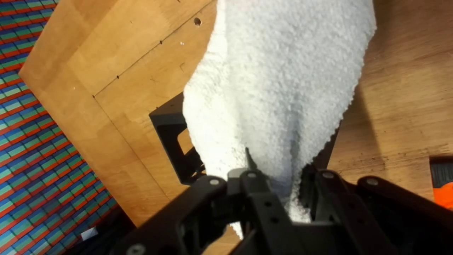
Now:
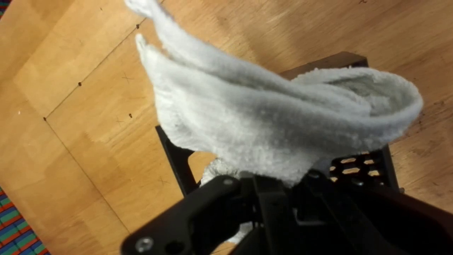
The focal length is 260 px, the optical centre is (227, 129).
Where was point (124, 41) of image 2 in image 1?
[150, 52]
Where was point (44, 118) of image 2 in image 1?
[93, 96]
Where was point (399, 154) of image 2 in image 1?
hidden
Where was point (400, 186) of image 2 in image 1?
hidden
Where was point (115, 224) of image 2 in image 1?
[149, 178]
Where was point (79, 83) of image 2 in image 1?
[117, 76]
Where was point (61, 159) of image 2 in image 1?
[108, 127]
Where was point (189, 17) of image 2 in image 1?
[202, 43]
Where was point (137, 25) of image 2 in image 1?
[160, 41]
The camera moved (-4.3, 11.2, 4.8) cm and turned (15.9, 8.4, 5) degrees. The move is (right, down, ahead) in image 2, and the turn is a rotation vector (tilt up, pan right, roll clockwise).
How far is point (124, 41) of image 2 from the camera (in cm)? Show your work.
Match in image 1: (150, 52)
Lens distortion: small
Corrected for the turn = (150, 52) rotated by (-15.9, -8.4, -5) degrees = (107, 133)
Shift in y = 133 - 41 = 92 px
Pixels from centre = 133 - 129 = 4 px
Depth = (focal length * move down - pixels from centre * move ahead) / shift = (260 * 11.2 - 4 * 4.8) / 92 = (2912 - 19.2) / 92 = 2892.8 / 92 = 31.4 cm
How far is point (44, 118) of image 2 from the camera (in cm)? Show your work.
Match in image 1: (93, 96)
Lens distortion: small
Corrected for the turn = (93, 96) rotated by (-15.9, -8.4, -5) degrees = (39, 184)
Shift in y = 184 - 118 = 66 px
Pixels from centre = 184 - 129 = 55 px
Depth = (focal length * move down - pixels from centre * move ahead) / shift = (260 * 11.2 - 55 * 4.8) / 66 = (2912 - 264) / 66 = 2648 / 66 = 40.1 cm
